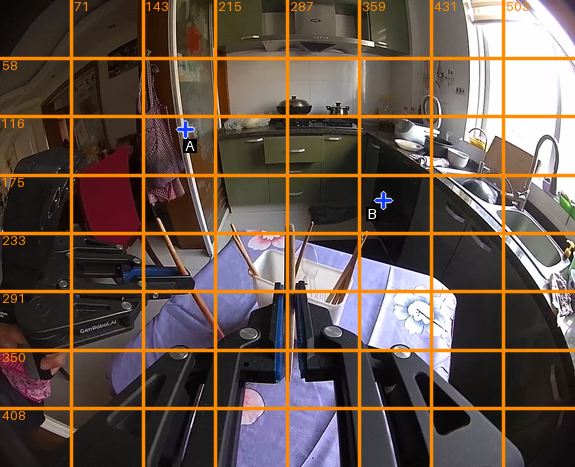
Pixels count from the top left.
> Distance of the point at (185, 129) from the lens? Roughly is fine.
118 cm
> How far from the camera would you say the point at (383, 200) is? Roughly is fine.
152 cm
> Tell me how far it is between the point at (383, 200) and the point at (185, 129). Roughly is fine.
146 cm
